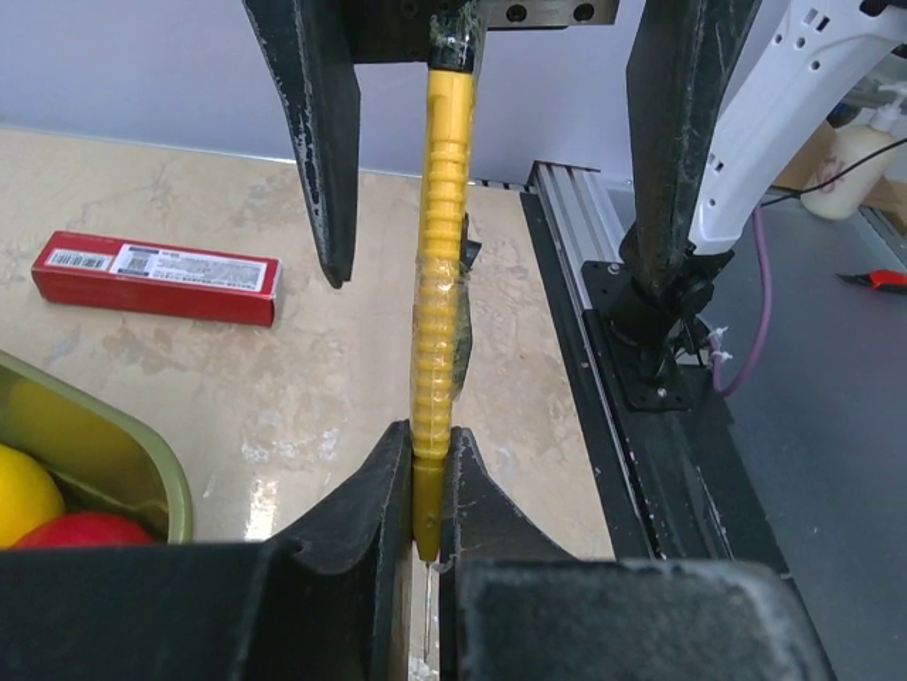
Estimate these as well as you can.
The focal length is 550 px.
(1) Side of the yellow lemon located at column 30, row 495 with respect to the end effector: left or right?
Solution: left
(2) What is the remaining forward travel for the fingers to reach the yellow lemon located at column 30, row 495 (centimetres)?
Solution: 5.8 cm
